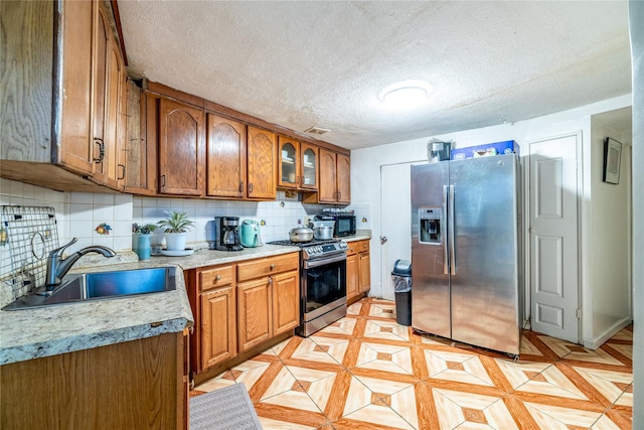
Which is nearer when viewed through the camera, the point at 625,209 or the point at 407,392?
the point at 407,392

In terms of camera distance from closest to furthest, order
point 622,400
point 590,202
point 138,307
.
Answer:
point 138,307 → point 622,400 → point 590,202

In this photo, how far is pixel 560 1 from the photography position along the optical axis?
4.13 feet

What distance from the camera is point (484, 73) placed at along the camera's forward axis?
185 centimetres

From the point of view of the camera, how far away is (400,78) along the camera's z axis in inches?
75.6

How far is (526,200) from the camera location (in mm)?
2746

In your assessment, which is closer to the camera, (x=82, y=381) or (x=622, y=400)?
(x=82, y=381)

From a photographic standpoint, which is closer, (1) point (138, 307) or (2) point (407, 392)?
(1) point (138, 307)

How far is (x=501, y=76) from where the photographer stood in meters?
1.90

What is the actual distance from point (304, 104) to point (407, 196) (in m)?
1.86

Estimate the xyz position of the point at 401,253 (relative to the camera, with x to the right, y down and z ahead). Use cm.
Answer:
(104, 50, 363)

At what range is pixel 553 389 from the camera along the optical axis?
1.85 meters

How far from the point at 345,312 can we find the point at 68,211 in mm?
2608

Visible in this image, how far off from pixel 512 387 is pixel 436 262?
1031 millimetres

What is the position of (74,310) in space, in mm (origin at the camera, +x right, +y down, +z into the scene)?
(-851, 329, 958)

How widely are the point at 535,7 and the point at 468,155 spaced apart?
4.47 feet

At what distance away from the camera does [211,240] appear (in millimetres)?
2715

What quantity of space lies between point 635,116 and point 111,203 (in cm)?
248

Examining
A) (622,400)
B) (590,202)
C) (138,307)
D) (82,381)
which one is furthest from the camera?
(590,202)

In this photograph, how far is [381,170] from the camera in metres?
3.82

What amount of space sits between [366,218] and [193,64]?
2.81 meters

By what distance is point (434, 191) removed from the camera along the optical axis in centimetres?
258

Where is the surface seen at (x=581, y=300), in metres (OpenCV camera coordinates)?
(2.28, 0.75, 2.44)
